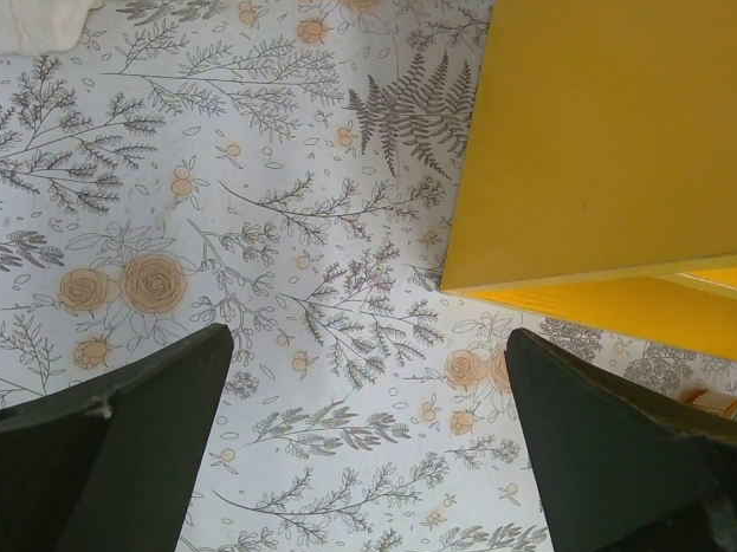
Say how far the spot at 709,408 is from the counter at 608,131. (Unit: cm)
About 29.2cm.
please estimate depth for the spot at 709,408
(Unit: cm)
The depth is 35.7cm.
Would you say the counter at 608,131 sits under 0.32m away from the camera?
Yes
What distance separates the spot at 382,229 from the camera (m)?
0.332m.
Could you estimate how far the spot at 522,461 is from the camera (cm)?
34.3cm, roughly.
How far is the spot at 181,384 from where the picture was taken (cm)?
The spot at 181,384 sits about 11.5cm away.
